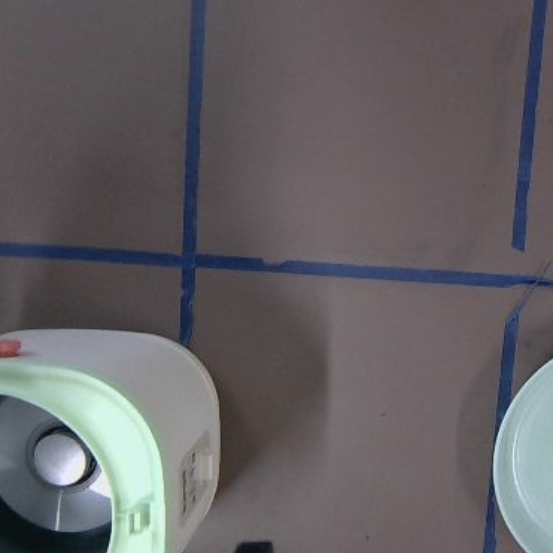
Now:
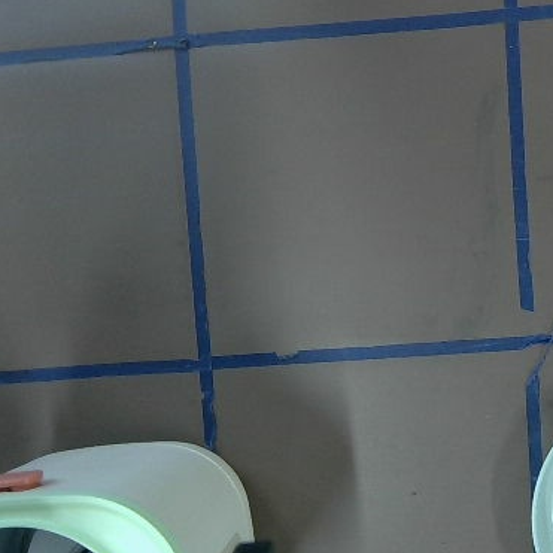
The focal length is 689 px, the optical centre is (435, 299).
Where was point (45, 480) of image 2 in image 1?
[22, 351]
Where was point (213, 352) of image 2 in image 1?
[199, 250]
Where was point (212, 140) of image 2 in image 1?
[222, 31]
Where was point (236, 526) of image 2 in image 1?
[207, 425]
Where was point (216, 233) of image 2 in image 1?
[216, 128]
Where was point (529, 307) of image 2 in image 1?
[520, 247]
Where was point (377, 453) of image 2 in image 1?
[352, 371]
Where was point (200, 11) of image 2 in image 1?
out of view
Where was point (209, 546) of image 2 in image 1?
[182, 439]
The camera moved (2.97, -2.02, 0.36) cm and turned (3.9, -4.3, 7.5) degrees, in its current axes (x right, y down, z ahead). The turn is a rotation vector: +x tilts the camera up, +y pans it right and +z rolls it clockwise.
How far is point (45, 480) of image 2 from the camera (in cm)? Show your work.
Same point in image 1: (22, 351)
Lens distortion: small
Without the rotation = (22, 351) rotated by (-3.9, 4.3, -7.5) degrees = (98, 444)
Disparity in x = 98 - 45 = 53 px
Pixels from centre = 98 - 435 = -337 px
Depth = (focal length * move right - pixels from centre * move ahead) / disparity = (689 * 2.97 - (-337) * 0.36) / 53 = (2046.33 - (-121.32)) / 53 = 2167.65 / 53 = 40.9 cm
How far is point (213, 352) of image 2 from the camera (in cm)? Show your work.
Same point in image 1: (199, 250)
Lens distortion: small
Without the rotation = (199, 250) rotated by (-3.9, 4.3, -7.5) degrees = (254, 325)
Disparity in x = 254 - 213 = 41 px
Pixels from centre = 254 - 435 = -181 px
Depth = (focal length * move right - pixels from centre * move ahead) / disparity = (689 * 2.97 - (-181) * 0.36) / 41 = (2046.33 - (-65.16)) / 41 = 2111.49 / 41 = 51.5 cm
